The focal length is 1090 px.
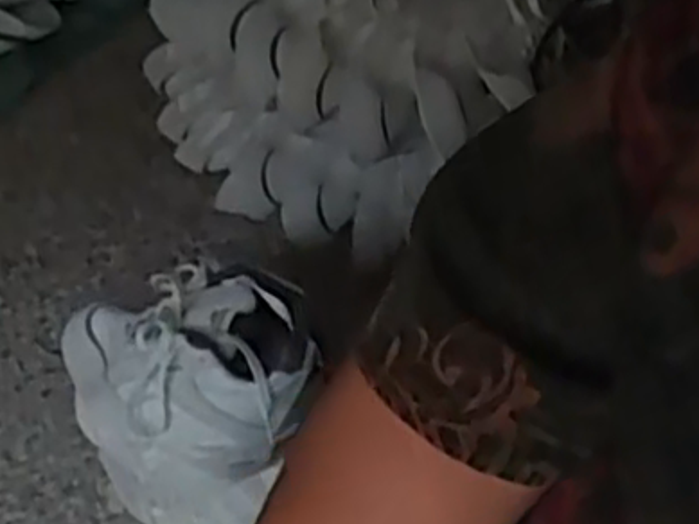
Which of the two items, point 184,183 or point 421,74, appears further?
point 184,183

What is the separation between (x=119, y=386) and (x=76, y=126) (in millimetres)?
533

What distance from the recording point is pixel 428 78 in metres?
0.855

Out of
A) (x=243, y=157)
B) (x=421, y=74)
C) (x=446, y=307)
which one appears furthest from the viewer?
(x=243, y=157)

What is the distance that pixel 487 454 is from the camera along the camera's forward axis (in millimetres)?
352

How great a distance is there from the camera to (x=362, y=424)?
36.4cm

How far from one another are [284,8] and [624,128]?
65.8 cm

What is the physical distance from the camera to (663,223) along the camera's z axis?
9.74 inches

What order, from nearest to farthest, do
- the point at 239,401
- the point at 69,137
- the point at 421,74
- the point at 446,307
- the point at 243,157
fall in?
the point at 446,307 → the point at 239,401 → the point at 421,74 → the point at 243,157 → the point at 69,137

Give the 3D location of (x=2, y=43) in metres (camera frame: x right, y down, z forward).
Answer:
(-0.399, -0.252, 1.292)

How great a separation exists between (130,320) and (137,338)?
2.6 cm

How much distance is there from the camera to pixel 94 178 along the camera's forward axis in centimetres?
118.2

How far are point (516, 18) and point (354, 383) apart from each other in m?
0.630

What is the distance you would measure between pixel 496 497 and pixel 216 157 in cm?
77.4

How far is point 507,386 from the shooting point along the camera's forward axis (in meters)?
0.341

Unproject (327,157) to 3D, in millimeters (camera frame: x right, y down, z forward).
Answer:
(-19, -93, 973)

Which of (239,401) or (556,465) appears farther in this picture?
(239,401)

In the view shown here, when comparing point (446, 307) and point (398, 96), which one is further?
point (398, 96)

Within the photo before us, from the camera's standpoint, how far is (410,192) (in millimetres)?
1007

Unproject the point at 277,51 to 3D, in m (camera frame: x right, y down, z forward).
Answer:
(-0.059, -0.174, 0.909)

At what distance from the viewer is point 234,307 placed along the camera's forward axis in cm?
76.5

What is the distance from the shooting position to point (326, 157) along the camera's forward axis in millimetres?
972

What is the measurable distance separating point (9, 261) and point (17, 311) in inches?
2.47
